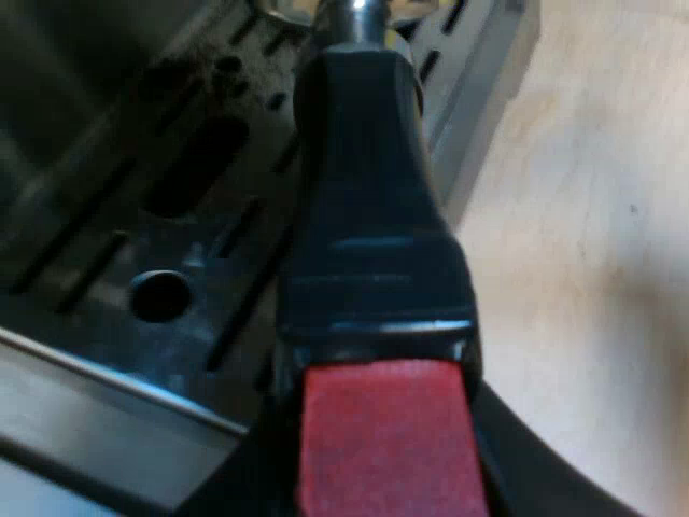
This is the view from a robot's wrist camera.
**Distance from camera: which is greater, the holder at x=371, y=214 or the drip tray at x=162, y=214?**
The drip tray is more distant.

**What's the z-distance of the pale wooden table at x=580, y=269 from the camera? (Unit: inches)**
It's roughly 11.4in from the lens.

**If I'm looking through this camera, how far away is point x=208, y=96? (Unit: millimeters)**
Around 255mm.

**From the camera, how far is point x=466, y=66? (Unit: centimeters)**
That's 28.0cm.

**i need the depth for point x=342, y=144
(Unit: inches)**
It's about 4.3in away.

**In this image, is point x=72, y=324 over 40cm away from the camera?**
no

